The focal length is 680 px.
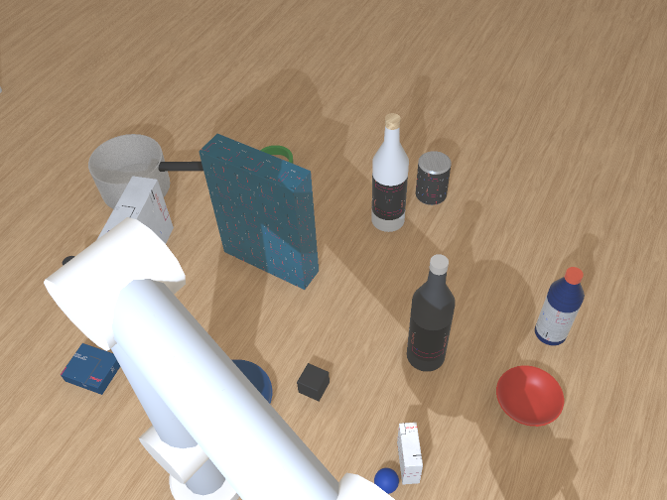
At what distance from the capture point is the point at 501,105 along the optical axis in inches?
70.98

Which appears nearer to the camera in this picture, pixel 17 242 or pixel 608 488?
pixel 608 488

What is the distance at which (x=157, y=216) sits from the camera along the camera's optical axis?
147.1cm

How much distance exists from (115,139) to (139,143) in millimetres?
56

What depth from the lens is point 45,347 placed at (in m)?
1.377

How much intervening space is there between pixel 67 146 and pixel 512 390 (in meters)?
1.251

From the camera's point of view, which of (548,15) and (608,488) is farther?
(548,15)

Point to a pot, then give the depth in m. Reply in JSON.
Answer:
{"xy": [130, 162], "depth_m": 1.694}

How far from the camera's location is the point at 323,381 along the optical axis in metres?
1.260

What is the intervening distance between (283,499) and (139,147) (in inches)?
49.45

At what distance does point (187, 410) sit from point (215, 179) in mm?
754

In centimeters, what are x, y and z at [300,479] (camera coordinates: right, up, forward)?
(-2.9, -19.8, 58.4)

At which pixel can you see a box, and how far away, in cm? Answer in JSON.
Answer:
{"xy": [91, 368], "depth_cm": 131.0}

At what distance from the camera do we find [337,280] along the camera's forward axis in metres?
1.459

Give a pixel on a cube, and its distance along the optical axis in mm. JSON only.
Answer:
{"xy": [313, 382], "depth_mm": 1258}

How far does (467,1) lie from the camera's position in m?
2.121

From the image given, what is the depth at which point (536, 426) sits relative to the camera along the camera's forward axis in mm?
1204

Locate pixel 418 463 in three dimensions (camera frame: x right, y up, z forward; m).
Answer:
(0.140, -0.353, 1.115)

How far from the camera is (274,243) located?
4.505 ft
